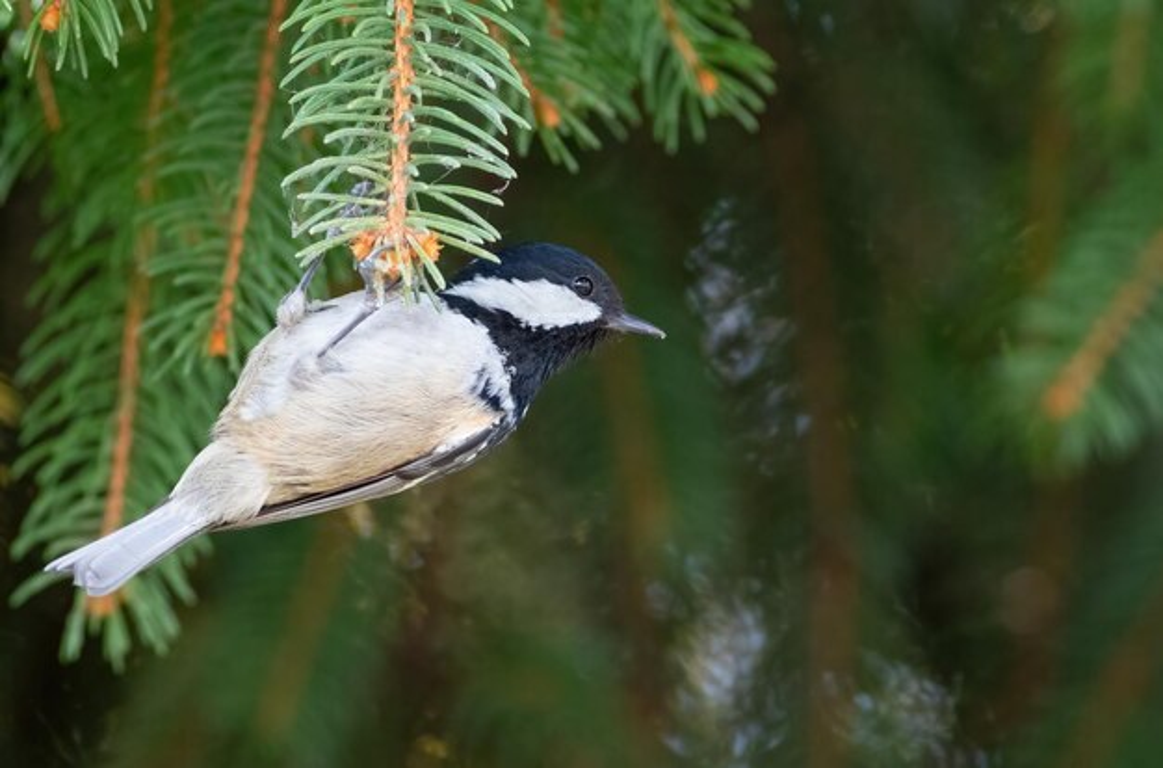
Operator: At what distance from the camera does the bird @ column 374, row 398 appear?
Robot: The estimated depth of the bird @ column 374, row 398 from the camera is 42.1 centimetres.
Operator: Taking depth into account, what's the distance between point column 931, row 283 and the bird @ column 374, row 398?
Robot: From point column 931, row 283 to the bird @ column 374, row 398 it is 11.0 centimetres.
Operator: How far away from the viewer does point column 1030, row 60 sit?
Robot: Looking through the camera, point column 1030, row 60 is about 46.5 centimetres away.
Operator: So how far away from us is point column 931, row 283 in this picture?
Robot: The distance between the lens and point column 931, row 283 is 47.4 centimetres.
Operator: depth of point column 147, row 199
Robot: Relative to the camera, point column 147, row 199 sits at a depth of 38.7 centimetres.
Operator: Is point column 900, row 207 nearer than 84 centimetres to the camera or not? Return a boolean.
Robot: True
